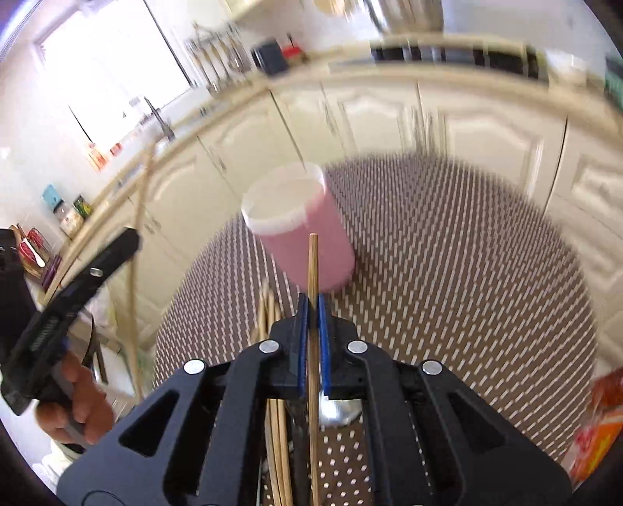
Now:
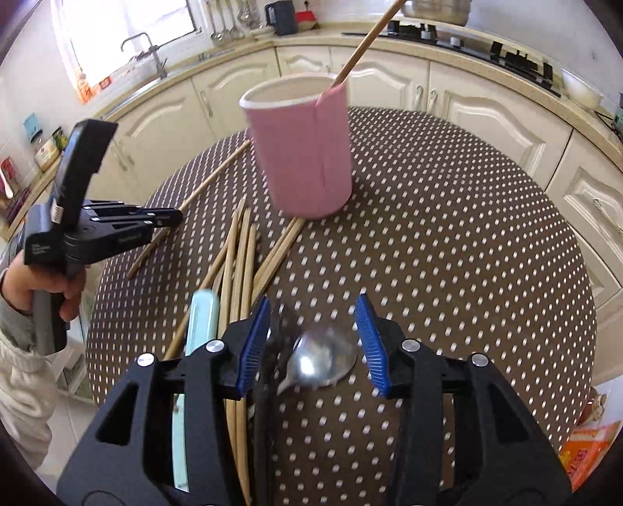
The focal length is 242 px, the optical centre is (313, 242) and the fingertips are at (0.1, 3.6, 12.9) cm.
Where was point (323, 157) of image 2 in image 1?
[319, 249]
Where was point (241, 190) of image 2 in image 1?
[263, 267]
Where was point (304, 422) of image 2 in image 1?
[329, 450]
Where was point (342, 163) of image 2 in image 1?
[340, 246]
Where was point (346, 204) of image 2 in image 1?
[351, 279]
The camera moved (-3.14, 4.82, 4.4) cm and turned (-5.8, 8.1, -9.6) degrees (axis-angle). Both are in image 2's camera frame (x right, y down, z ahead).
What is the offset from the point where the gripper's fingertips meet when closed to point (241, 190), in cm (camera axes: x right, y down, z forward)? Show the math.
Same point in image 1: (263, 267)
Lens distortion: too large to triangulate
Depth ≈ 25.8 cm
Right of the camera ≈ -8.0 cm
Down from the camera ≈ -5.8 cm
From the fingertips = (right, down, depth) - fingertips = (-8.0, -5.8, 25.8) - (0.1, 3.6, 12.9) = (-8.1, -9.4, 12.9) cm
Is that point where the fingertips would close? no
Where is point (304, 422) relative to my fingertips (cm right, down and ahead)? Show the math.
Same point in image 1: (329, 450)
Lens distortion: too large to triangulate
Depth ≈ 12.0 cm
Right of the camera ≈ -0.5 cm
Down from the camera ≈ 11.3 cm
From the fingertips = (right, down, depth) - fingertips = (-0.5, 11.3, 12.0) - (0.1, 3.6, 12.9) = (-0.6, 7.7, -0.9) cm
Is that point where the fingertips would close? no
